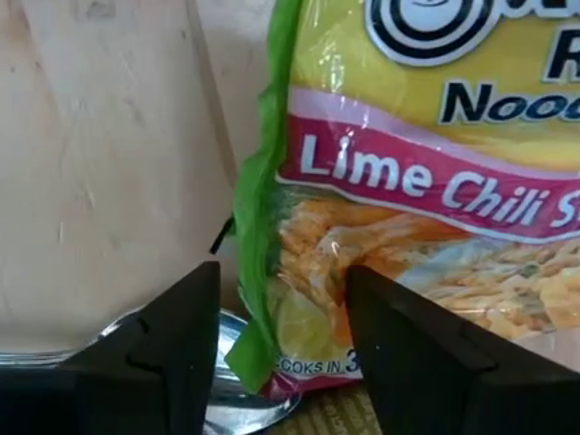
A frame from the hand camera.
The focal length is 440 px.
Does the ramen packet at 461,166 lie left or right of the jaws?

Right

